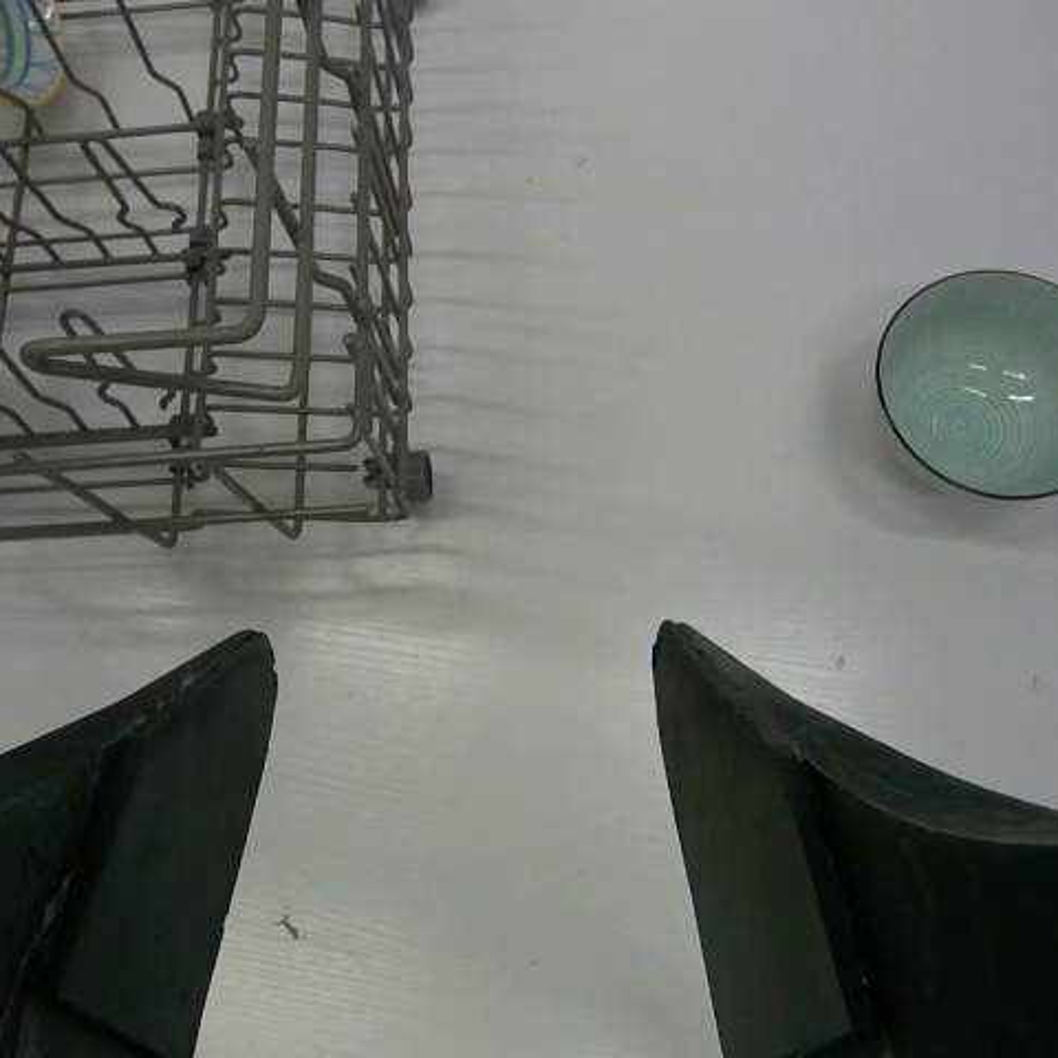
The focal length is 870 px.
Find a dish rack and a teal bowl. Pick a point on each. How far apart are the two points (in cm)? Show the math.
Dish rack: pixel (173, 230), depth ≈ 46.7 cm
Teal bowl: pixel (1006, 391), depth ≈ 43.0 cm
Difference in the image plane ≈ 43.9 cm
Depth difference = 46.7 - 43.0 = 3.7 cm
Straight-line distance = √(difference in the image plane² + depth difference²) = √(43.9² + 3.7²) = 44.1 cm
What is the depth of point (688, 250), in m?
0.48
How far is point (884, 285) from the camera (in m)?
0.47
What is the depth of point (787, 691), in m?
0.42
